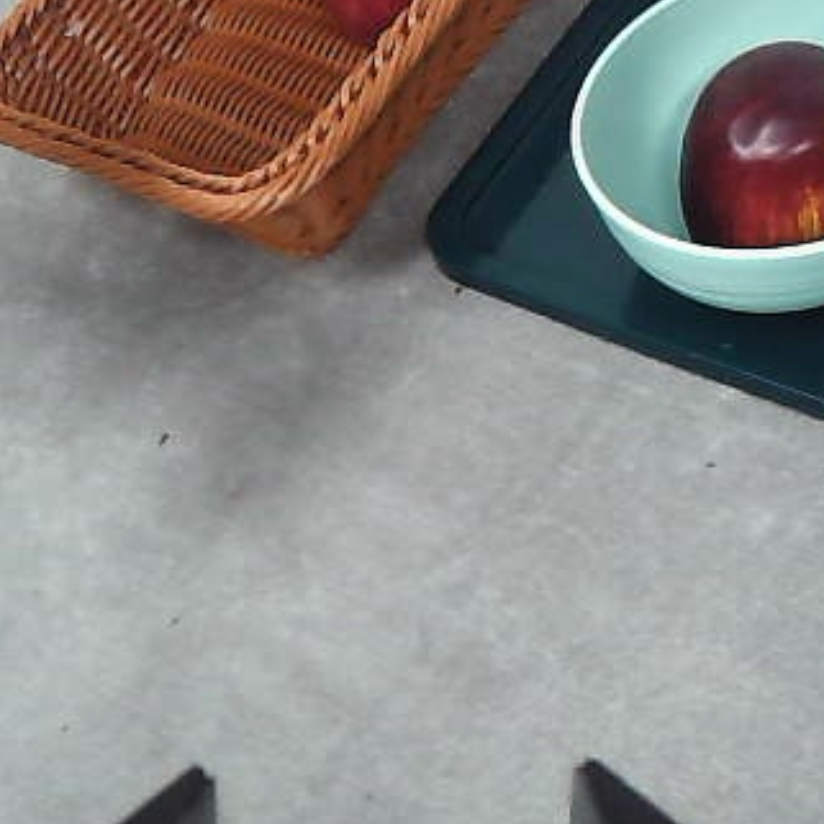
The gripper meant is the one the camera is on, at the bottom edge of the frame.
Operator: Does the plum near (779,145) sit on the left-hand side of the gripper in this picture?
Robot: No
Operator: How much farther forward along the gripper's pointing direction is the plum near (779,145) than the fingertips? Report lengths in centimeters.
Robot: Roughly 24.0 cm.
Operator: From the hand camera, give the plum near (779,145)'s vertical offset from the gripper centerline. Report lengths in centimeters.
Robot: Should be 5.4 cm up.
